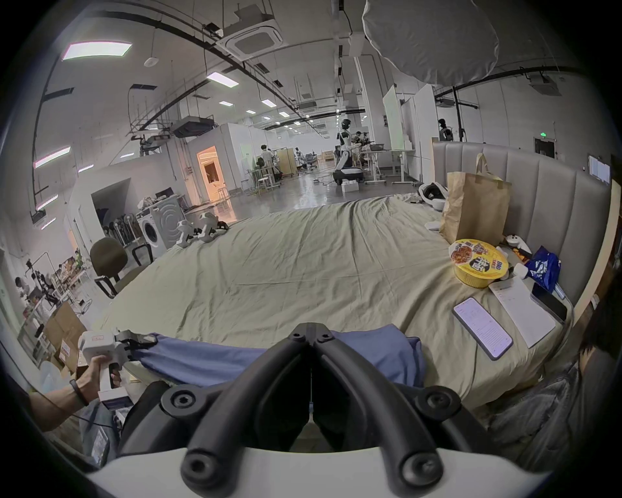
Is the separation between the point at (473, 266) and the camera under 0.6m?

Yes.

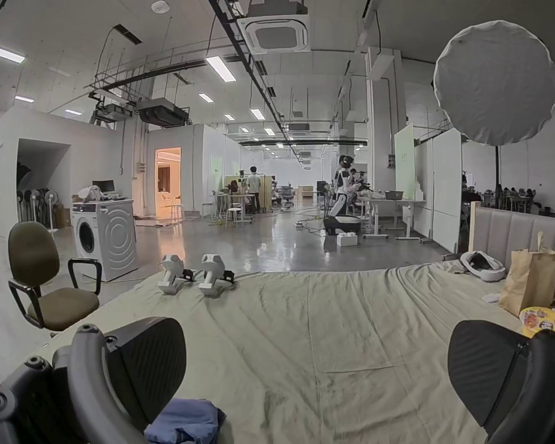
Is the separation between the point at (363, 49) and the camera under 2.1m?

No.

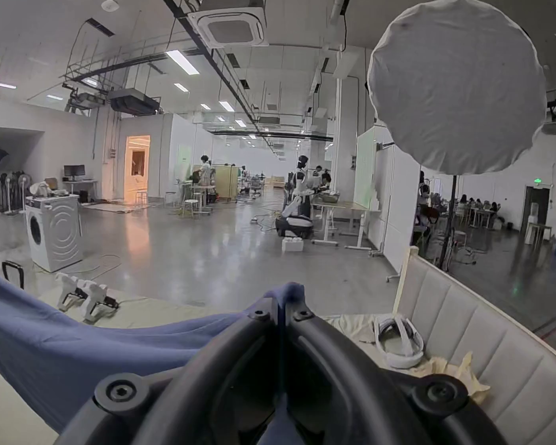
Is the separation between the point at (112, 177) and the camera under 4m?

No.

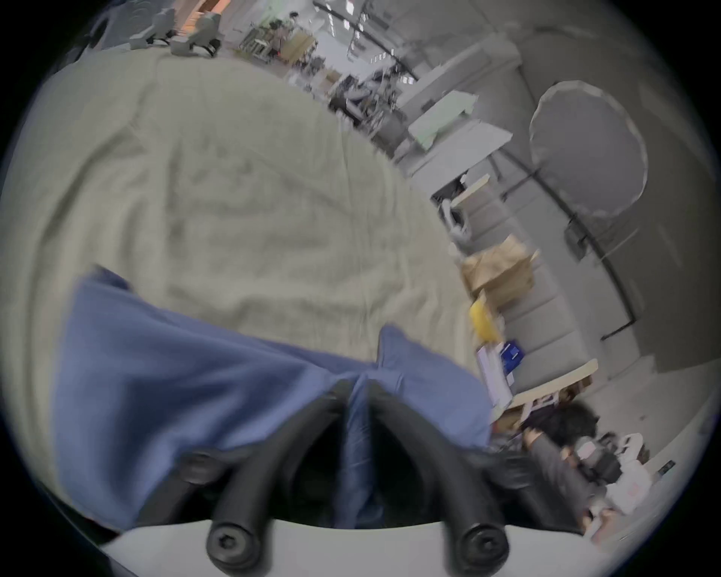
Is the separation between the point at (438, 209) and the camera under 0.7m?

No.

